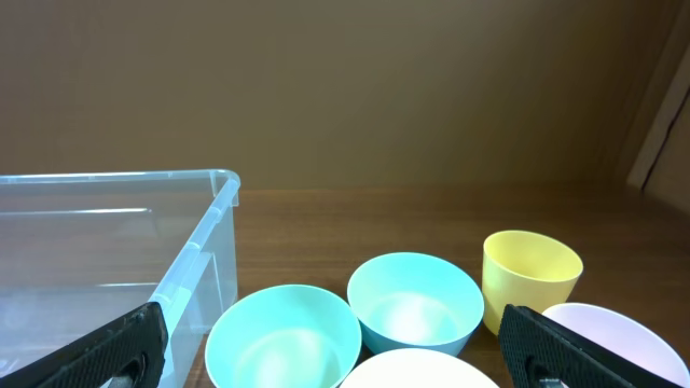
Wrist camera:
### Exercise: find the lateral displacement from the fingertips to the yellow cup seen at (533,265).
A: right: 18 cm
B: left: 18 cm
A

### how far do my fingers have to go to hit the pink cup seen at (607,328), each way
A: left: 18 cm / up: 11 cm / forward: 11 cm
B: left: 18 cm / down: 11 cm / forward: 11 cm
C: right: 18 cm / up: 11 cm / forward: 11 cm
D: right: 18 cm / down: 11 cm / forward: 11 cm
D

### Compute the distance between the fingertips and the mint-green bowl seen at (284,343).
A: 49 cm
B: 25 cm
C: 13 cm
B

### Forward gap along the gripper's pointing direction between gripper tips and the container seen at (119,240)?
A: 12 cm
B: 24 cm
B

### I need to line up with the blue bowl seen at (415,300). How far sideways?
A: right: 8 cm
B: left: 8 cm
A

### How far does the arm still need to advance before the fingertips are even with the yellow cup seen at (533,265)?
A: 21 cm
B: 14 cm
A

### Suppose you drive the end effector forward by 40 cm. Would you still come up short of the blue bowl seen at (415,300)?
A: No
B: Yes
A

